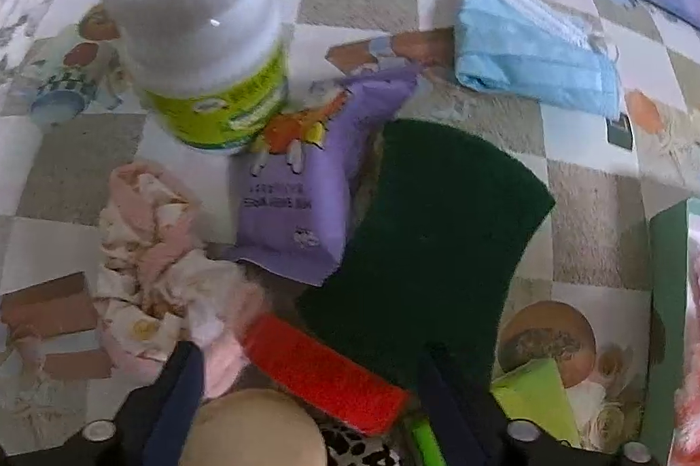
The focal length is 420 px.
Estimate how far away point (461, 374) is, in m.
0.097
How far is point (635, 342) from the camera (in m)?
0.153
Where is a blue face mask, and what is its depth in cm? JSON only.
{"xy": [533, 48], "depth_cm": 16.5}
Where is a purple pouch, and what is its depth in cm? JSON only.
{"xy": [302, 198], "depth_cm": 13.4}
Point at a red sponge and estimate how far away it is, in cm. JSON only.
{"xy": [329, 381], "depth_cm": 10.9}
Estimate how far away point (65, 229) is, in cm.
17.8
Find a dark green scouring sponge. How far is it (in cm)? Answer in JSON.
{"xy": [438, 238], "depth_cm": 14.2}
